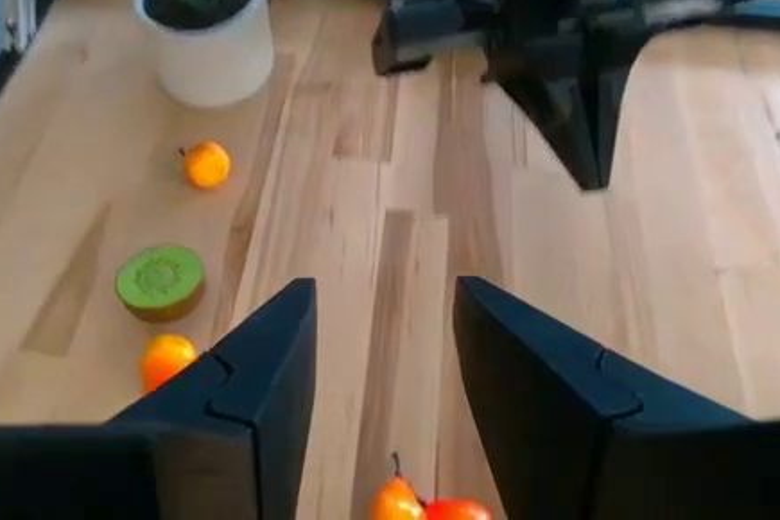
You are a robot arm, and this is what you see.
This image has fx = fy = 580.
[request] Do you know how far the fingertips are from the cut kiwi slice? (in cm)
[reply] approximately 27.2 centimetres
